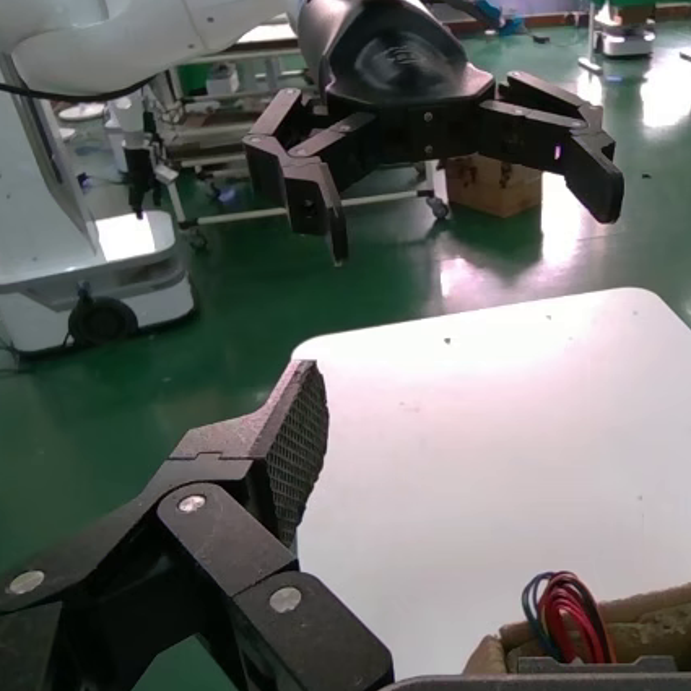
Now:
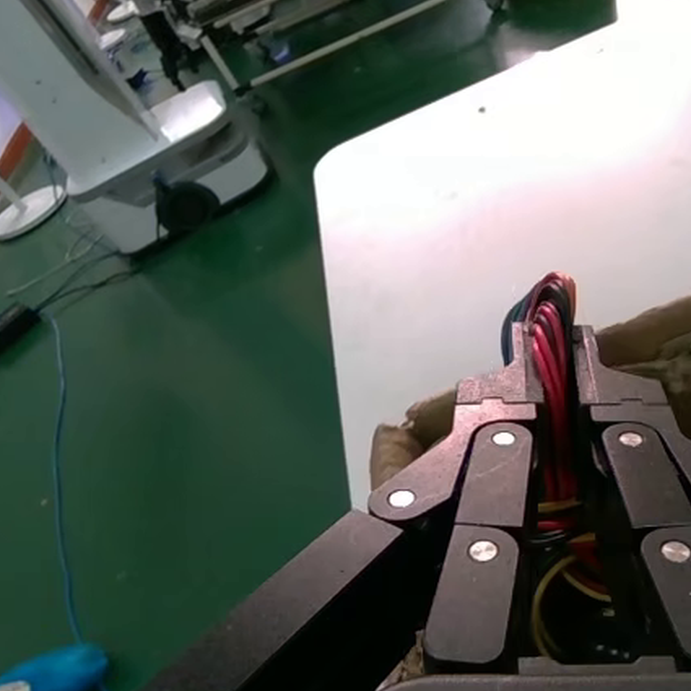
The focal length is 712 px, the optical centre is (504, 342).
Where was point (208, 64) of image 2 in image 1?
[166, 197]
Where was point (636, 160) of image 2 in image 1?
[569, 419]
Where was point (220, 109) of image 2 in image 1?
[169, 243]
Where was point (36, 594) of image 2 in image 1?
out of view
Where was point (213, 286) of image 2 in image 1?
[107, 405]
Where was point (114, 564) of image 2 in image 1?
out of view
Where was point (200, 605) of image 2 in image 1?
out of view
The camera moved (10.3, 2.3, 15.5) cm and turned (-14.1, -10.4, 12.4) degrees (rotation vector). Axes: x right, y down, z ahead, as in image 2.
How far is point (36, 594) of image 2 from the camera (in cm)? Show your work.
In image 1: out of view, so can't triangulate
Estimated depth ≈ 160.5 cm
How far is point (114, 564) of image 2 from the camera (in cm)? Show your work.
In image 1: out of view, so can't triangulate
Estimated depth ≈ 158.4 cm
